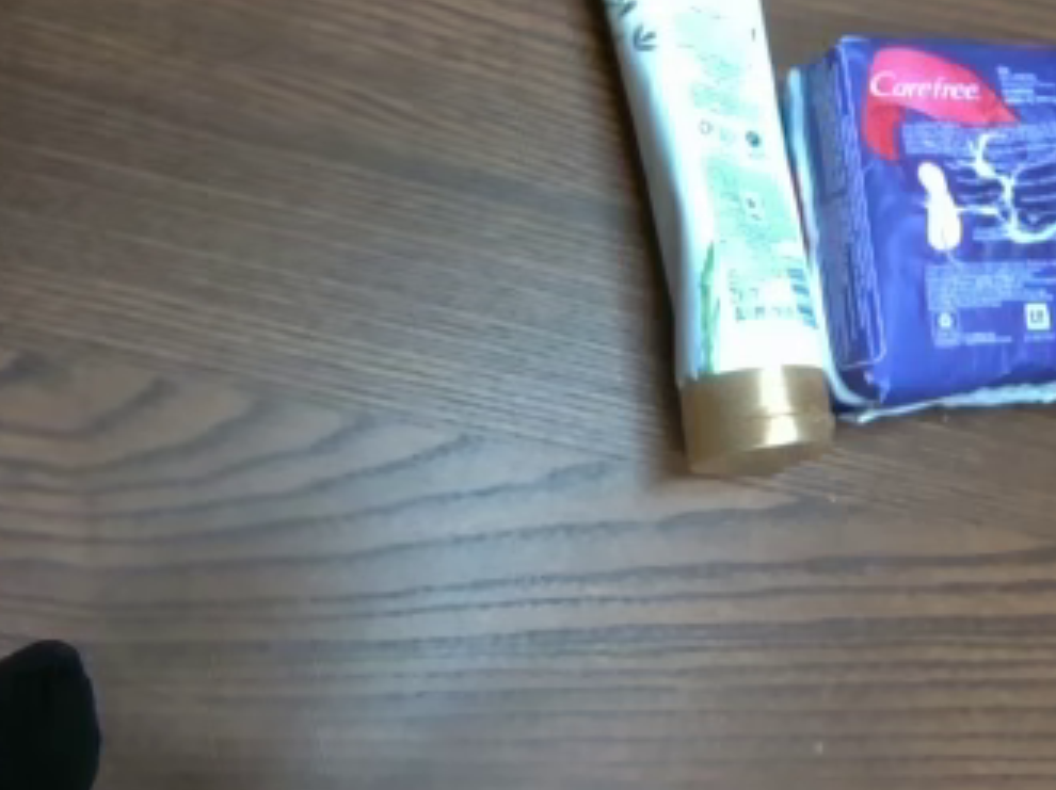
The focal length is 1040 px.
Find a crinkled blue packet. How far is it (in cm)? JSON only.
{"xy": [984, 222], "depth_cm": 34.2}
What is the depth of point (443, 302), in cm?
34.5
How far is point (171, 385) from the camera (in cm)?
31.7
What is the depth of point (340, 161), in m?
0.348
